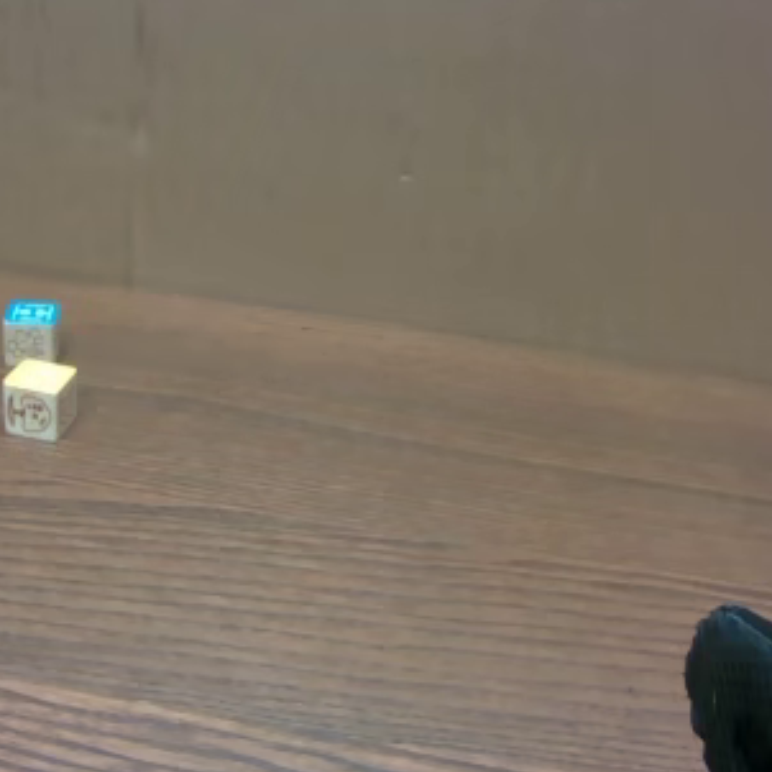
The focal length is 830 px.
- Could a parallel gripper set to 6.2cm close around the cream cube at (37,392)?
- Yep.
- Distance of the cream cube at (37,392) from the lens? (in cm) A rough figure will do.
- 43cm.
